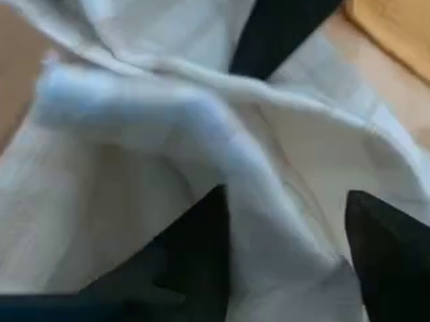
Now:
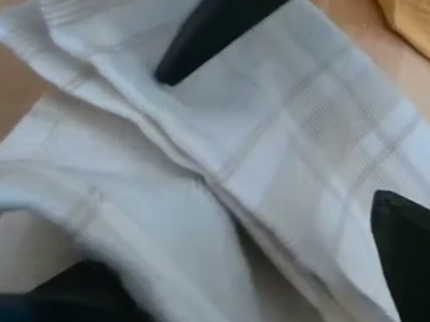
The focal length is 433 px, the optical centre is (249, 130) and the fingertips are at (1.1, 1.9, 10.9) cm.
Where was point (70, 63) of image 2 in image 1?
[73, 26]
